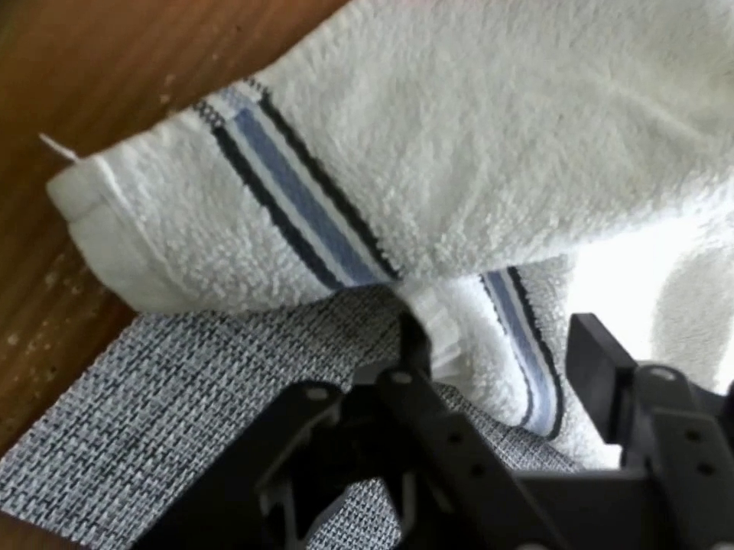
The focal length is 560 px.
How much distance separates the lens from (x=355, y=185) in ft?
0.445

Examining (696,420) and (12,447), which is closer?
(696,420)

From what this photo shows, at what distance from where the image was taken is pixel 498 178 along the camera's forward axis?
14.7 centimetres

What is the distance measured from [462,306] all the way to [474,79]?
0.212 feet

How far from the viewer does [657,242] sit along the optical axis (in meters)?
0.209

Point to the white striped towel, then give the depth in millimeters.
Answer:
(502,167), 148 millimeters

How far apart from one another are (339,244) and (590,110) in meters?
0.086

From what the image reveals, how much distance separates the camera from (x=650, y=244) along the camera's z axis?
0.680 ft

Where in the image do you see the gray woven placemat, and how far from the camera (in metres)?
(114,413), 0.150 metres

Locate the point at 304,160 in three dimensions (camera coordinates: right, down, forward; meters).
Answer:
(-0.014, -0.027, 0.133)

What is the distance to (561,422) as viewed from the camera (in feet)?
0.618

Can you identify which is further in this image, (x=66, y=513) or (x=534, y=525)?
(x=66, y=513)

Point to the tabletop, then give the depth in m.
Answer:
(5, 229), 0.132 m

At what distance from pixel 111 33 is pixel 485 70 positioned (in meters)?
0.096

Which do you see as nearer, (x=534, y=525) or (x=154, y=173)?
(x=534, y=525)

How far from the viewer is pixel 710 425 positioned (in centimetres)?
9.6

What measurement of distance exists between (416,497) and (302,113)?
0.298 ft

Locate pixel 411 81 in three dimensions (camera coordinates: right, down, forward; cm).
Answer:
(1.2, -5.3, 15.2)

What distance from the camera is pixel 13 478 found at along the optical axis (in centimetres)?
14.3

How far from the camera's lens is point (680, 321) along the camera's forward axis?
0.756ft
